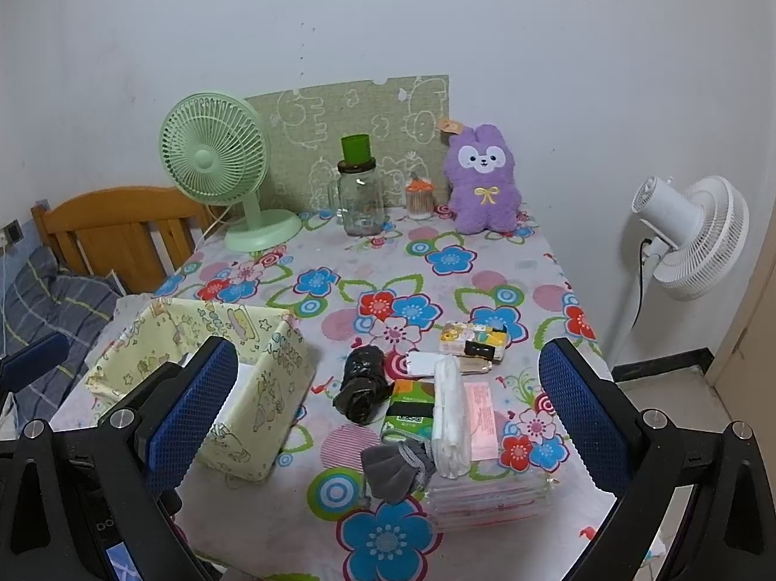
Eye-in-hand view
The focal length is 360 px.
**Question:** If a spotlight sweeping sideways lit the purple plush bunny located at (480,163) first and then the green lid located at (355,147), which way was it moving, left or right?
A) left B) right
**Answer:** A

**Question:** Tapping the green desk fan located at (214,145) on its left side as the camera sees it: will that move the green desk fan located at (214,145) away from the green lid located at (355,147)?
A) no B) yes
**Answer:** A

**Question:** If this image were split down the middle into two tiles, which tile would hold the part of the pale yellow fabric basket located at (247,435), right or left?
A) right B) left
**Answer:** B

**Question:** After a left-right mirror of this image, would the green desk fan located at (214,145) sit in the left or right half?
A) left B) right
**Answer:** B

